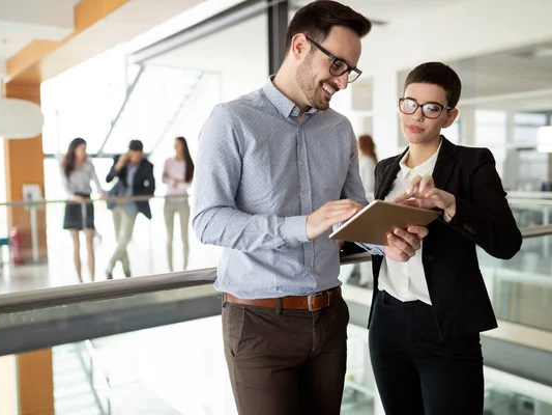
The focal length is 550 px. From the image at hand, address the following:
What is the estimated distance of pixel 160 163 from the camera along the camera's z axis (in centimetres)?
1334

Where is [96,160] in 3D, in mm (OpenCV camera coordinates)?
(-2816, -741, 8643)

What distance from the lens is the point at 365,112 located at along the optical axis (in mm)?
8692

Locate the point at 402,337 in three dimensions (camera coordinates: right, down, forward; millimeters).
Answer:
(356, 366, 1537)

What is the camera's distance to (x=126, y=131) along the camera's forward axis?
472 inches

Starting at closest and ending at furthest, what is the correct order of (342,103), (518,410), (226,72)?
(518,410), (342,103), (226,72)

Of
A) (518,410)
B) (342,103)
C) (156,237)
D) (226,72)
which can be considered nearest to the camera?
(518,410)

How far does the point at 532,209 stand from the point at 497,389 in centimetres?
367

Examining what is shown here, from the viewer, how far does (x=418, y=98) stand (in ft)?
5.09

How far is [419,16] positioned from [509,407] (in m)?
5.93

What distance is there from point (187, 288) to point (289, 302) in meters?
0.40

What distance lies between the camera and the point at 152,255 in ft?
23.4

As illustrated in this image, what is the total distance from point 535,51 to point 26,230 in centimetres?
686

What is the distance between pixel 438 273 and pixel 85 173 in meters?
6.18

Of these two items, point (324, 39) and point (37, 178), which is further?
point (37, 178)

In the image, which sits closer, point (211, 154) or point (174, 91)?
point (211, 154)

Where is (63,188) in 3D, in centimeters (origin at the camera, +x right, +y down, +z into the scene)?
(-271, -24, 703)

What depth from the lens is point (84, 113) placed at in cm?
1012

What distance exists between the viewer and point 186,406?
5.62 feet

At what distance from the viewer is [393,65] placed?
797cm

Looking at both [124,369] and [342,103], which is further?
[342,103]

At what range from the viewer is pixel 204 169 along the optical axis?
4.33 ft

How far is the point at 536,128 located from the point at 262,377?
6.17 m
